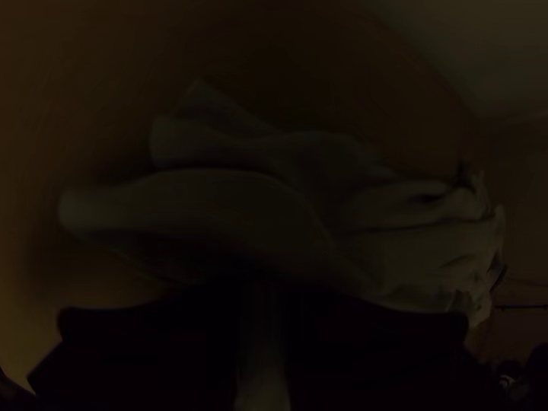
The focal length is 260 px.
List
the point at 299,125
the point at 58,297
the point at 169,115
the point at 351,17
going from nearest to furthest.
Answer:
1. the point at 58,297
2. the point at 169,115
3. the point at 299,125
4. the point at 351,17

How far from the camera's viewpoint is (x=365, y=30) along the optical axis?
20.7 cm

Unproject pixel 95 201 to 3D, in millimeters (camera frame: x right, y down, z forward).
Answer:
(-59, -2, 73)

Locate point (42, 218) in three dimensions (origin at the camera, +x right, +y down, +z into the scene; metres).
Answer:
(-0.084, 0.004, 0.068)

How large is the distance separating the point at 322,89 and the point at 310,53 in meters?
0.03

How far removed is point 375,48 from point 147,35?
0.21 metres

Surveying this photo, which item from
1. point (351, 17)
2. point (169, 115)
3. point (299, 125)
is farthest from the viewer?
point (351, 17)

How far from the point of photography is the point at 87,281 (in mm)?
71

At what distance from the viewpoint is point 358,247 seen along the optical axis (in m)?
0.14

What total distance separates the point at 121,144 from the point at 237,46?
0.268ft

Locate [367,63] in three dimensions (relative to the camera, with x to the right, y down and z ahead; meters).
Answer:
(0.082, -0.123, 0.193)

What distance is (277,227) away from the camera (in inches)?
4.02

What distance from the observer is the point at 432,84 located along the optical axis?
29.2 centimetres

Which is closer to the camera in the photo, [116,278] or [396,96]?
[116,278]

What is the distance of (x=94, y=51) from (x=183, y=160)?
7.0 cm

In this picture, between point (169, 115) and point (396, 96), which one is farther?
point (396, 96)

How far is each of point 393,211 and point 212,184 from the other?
117 mm

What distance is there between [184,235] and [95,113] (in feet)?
0.20

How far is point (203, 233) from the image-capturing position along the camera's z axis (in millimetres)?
90

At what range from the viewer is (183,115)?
97 millimetres

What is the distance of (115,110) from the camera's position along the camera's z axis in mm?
87

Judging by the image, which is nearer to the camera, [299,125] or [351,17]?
[299,125]

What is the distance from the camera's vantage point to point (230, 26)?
0.399 feet
